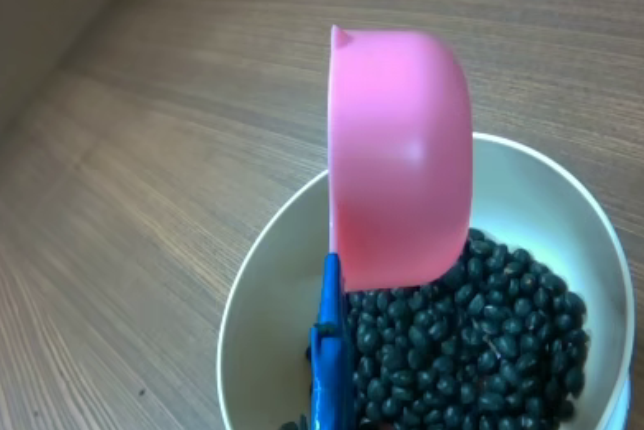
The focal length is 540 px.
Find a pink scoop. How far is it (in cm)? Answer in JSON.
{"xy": [401, 106], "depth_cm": 12.8}
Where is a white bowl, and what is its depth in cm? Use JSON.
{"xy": [536, 208], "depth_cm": 22.5}
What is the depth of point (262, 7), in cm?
55.8
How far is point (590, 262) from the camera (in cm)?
20.5
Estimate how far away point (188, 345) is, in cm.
39.6
